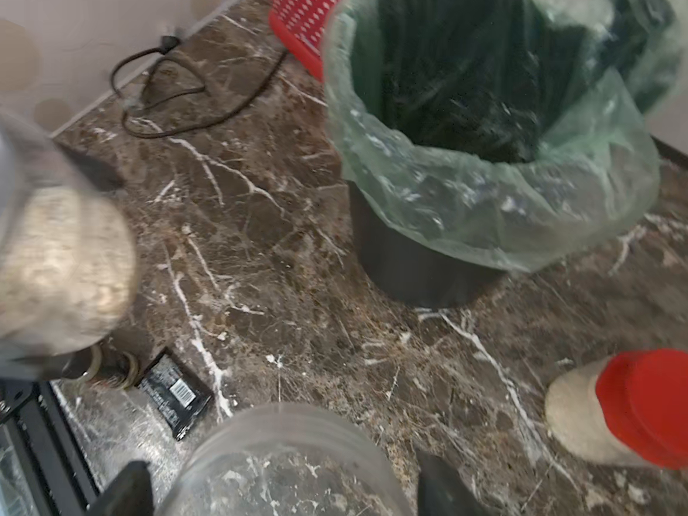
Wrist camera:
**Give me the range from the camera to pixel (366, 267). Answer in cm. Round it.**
46 cm

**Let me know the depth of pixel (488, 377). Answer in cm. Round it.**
42 cm

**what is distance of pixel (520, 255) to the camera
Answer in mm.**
223 mm

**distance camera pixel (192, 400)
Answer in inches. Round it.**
16 in

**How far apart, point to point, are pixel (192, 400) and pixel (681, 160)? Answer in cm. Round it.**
62 cm

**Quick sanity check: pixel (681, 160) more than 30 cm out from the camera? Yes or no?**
yes

